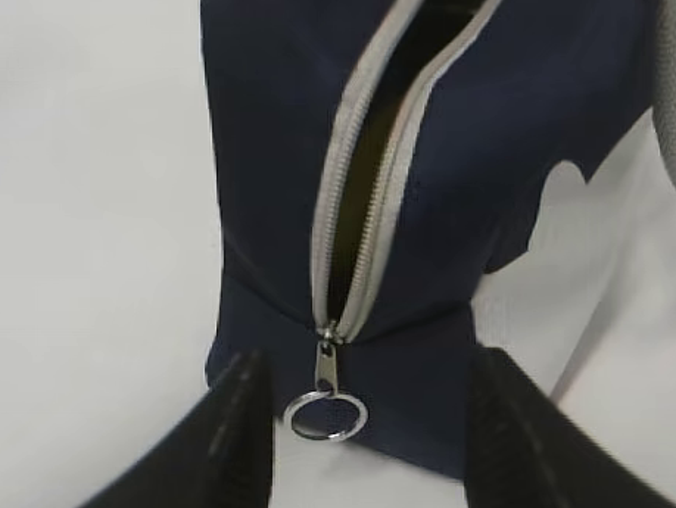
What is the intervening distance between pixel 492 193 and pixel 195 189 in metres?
0.28

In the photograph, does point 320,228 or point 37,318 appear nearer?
point 320,228

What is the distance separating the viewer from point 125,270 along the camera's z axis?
404mm

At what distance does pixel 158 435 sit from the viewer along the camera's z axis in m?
0.33

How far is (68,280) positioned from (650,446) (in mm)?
303

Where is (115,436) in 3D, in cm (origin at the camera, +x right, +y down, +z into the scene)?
(-9.8, 8.0, 32.7)

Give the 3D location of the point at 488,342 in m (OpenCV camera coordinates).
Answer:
(0.057, 0.033, 0.270)

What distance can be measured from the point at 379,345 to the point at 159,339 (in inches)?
6.31

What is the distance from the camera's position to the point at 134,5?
650 mm

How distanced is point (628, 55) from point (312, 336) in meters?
0.13

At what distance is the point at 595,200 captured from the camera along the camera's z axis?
0.940 ft

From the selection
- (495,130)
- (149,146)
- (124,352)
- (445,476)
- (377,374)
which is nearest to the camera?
(495,130)

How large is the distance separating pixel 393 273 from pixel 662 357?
20.3 cm

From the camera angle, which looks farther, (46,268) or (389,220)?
(46,268)

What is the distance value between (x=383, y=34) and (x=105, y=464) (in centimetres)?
21.8

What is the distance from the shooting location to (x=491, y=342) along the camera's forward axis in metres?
0.27

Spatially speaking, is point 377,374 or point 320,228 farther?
point 377,374

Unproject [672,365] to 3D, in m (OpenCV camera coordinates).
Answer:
(0.164, 0.055, 0.348)

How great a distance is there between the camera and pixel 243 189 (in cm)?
22.4

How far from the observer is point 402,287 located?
0.22 meters

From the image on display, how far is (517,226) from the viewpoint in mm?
229

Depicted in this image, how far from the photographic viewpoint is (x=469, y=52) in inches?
8.39

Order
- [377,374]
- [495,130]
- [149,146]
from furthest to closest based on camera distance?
[149,146] > [377,374] > [495,130]
